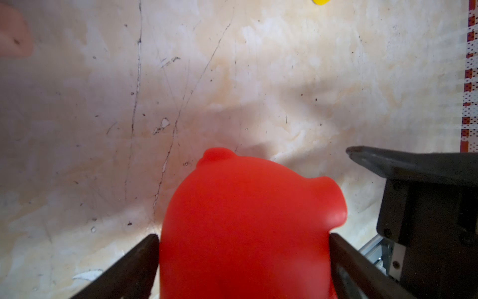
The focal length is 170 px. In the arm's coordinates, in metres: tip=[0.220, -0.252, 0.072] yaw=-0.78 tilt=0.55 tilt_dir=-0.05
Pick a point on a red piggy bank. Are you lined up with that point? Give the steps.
Red piggy bank: at (251, 218)
Where the gripper would land: (241, 242)
Error right in the picture ≈ -0.003 m
Error up in the picture ≈ 0.021 m
Picture right, in the arm's axes = (cos(yaw), sin(yaw)) = (cos(-0.78), sin(-0.78)) = (0.711, -0.703)
Picture up, in the arm's axes = (-sin(yaw), cos(yaw)) = (0.703, 0.711)
Move = error right * picture right + error up * picture up = -0.003 * (0.711, -0.703) + 0.021 * (0.703, 0.711) = (0.013, 0.017) m
Goal = tip + move = (0.220, -0.252) + (0.013, 0.017) = (0.233, -0.235) m
Length of the move = sqrt(0.013^2 + 0.017^2) = 0.021 m
Lined up (within 0.02 m)? 0.021 >= 0.02, so no
